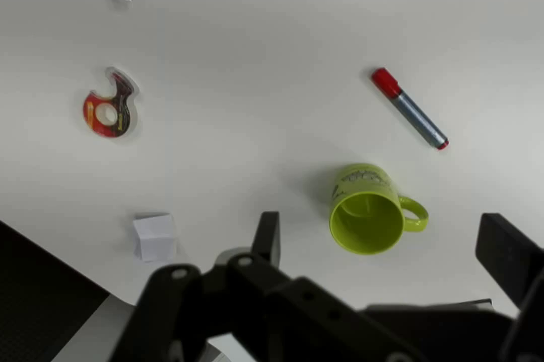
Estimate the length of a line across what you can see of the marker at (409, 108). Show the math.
Physical size ≈ 12.7 cm
Edges: (375, 70), (444, 147)
Apparent size = sqrt((444 - 375)^2 + (147 - 70)^2) = 103 px
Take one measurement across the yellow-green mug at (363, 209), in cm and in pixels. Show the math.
Physical size ≈ 9.9 cm
Edges: (335, 184), (397, 240)
Apparent size = sqrt((397 - 335)^2 + (240 - 184)^2) = 84 px
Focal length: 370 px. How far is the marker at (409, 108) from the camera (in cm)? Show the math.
Distance = focal length * physical size / apparent size = 370 * 12.7 / 103 = 45.6 cm
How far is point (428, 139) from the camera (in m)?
0.456
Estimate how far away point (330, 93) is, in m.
0.459
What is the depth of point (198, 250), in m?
0.570
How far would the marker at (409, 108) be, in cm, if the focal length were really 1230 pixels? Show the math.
Distance = focal length * physical size / apparent size = 1230 * 12.7 / 103 = 151.7 cm
